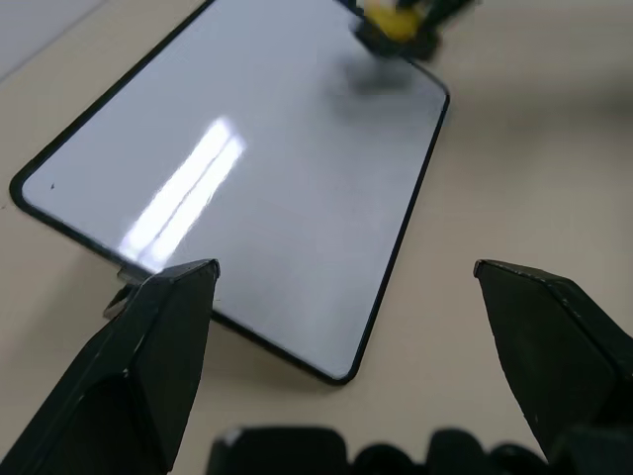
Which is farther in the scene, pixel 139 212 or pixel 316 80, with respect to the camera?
pixel 316 80

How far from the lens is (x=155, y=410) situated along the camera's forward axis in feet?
0.208

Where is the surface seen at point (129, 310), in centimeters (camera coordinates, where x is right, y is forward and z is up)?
(-3.4, 6.9, -1.2)

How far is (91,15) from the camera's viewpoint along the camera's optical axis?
368 mm

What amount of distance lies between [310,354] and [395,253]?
8.4 cm

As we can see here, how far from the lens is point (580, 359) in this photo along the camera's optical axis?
0.210ft

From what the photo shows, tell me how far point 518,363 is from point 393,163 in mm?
202

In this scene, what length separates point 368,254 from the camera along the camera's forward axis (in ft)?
0.758

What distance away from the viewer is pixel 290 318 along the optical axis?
19.7 cm

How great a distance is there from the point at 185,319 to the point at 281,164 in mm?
161

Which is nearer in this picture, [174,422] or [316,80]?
[174,422]

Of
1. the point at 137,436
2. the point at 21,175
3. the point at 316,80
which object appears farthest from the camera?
the point at 316,80

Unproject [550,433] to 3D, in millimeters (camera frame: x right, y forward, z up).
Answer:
(43, 70, -35)

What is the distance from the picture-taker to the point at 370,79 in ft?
0.924

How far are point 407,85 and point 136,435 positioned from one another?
297 millimetres

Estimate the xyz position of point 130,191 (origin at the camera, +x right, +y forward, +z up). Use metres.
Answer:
(-0.089, 0.183, 0.024)

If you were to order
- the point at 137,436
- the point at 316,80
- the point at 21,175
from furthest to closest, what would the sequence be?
1. the point at 316,80
2. the point at 21,175
3. the point at 137,436

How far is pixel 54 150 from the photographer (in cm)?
17.4

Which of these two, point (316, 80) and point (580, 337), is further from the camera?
point (316, 80)

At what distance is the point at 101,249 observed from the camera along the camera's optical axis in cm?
17.0

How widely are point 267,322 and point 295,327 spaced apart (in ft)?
0.050

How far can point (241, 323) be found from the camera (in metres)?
0.186
